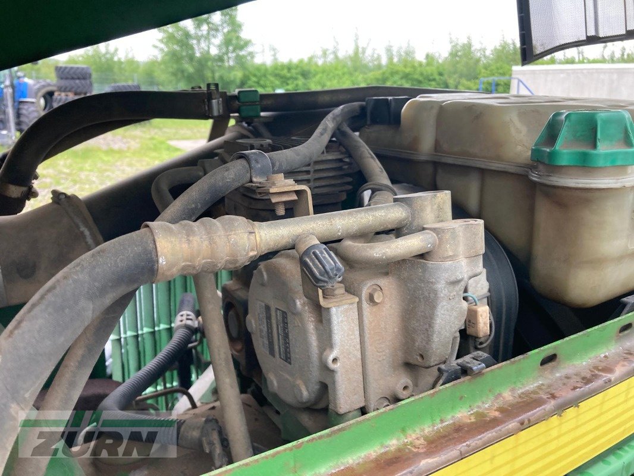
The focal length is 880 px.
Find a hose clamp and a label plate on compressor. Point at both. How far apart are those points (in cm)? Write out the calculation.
Hose clamp: pixel (256, 163), depth ≈ 106.3 cm
Label plate on compressor: pixel (282, 335), depth ≈ 107.6 cm
Difference in the image plane ≈ 21.0 cm
Depth difference = 107.6 - 106.3 = 1.3 cm
Straight-line distance = √(difference in the image plane² + depth difference²) = √(21.0² + 1.3²) = 21.0 cm
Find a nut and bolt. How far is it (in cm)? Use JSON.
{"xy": [277, 182], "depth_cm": 109.1}
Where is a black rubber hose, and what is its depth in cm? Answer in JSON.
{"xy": [242, 169], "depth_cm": 105.3}
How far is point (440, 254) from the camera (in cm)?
101.4
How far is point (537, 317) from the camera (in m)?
1.28
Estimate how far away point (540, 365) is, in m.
1.05
